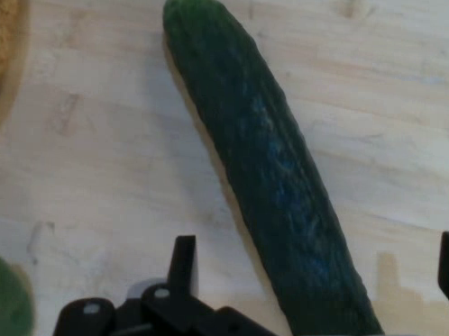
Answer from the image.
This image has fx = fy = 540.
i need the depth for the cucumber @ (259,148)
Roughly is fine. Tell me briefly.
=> Close to 0.24 m.
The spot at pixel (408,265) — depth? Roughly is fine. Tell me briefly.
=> Close to 0.25 m.
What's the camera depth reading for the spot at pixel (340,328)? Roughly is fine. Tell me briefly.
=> Roughly 0.22 m from the viewpoint.
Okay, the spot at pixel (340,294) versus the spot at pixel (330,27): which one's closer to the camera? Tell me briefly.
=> The nearer one is the spot at pixel (340,294).
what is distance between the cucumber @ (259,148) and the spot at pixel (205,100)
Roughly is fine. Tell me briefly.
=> The distance is about 0.04 m.
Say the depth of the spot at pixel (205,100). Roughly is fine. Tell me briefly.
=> Its depth is about 0.25 m.
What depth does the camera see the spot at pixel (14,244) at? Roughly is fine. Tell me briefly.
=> Approximately 0.28 m.
